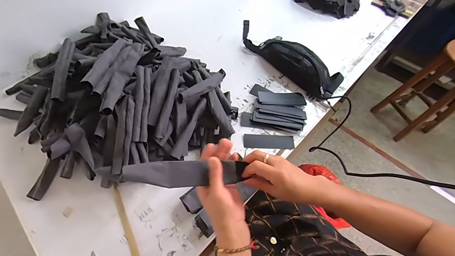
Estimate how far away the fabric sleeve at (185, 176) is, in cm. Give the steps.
Edge pixels: (121, 175), (242, 173)
Real size ≈ 20.4 cm
Size in pixels = √((242 - 121)² + (175 - 173)²) = 121 px
Focal length ≈ 210 px
Depth = focal length · real size / size in pixels = 210 · 20.4 / 121 = 35.4 cm
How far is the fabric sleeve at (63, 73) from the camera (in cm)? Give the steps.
Edge pixels: (68, 38), (56, 99)
Real size ≈ 16.6 cm
Size in pixels = √((68 - 56)² + (99 - 38)²) = 62 px
Depth = focal length · real size / size in pixels = 210 · 16.6 / 62 = 56.2 cm
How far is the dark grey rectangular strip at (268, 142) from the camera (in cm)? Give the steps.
Edge pixels: (243, 141), (294, 142)
Real size ≈ 15.5 cm
Size in pixels = √((294 - 243)² + (142 - 141)²) = 51 px
Depth = focal length · real size / size in pixels = 210 · 15.5 / 51 = 63.8 cm
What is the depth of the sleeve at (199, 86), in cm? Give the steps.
Edge pixels: (179, 101), (225, 74)
Real size ≈ 15.3 cm
Size in pixels = √((225 - 179)² + (101 - 74)²) = 53 px
Depth = focal length · real size / size in pixels = 210 · 15.3 / 53 = 60.6 cm
